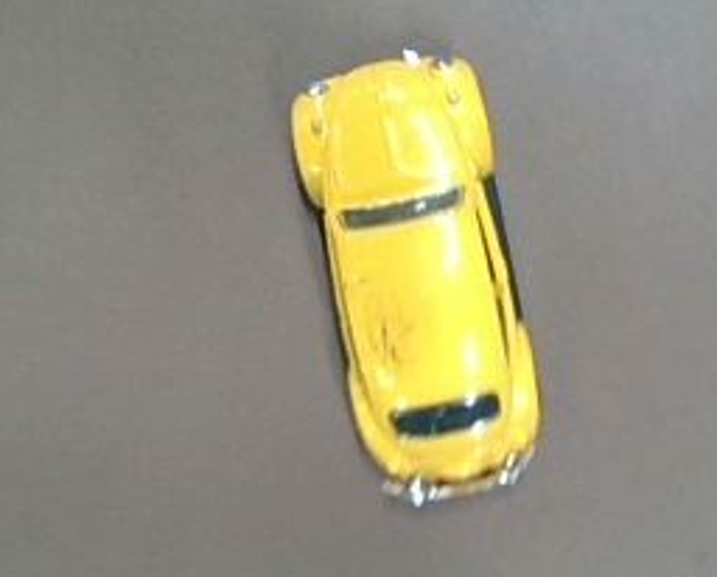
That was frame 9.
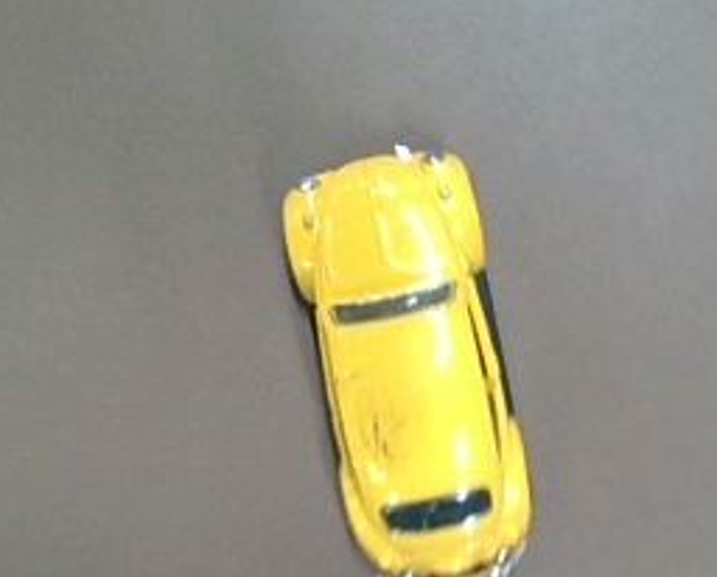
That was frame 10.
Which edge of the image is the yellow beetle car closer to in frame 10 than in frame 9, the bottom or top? Bottom
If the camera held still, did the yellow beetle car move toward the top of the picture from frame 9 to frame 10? No
